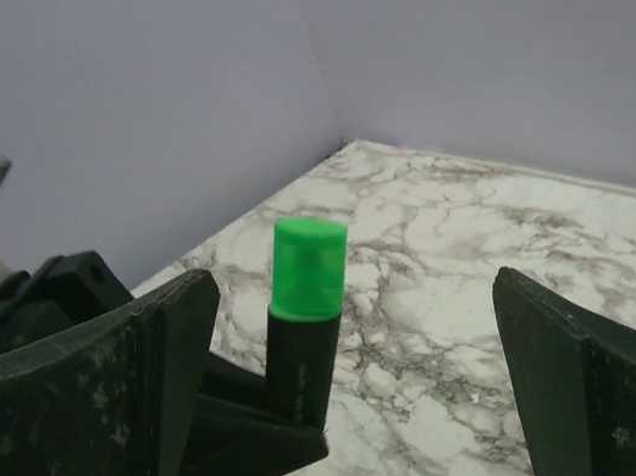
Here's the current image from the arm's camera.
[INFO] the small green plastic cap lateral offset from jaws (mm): left 15
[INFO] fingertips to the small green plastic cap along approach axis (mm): 14
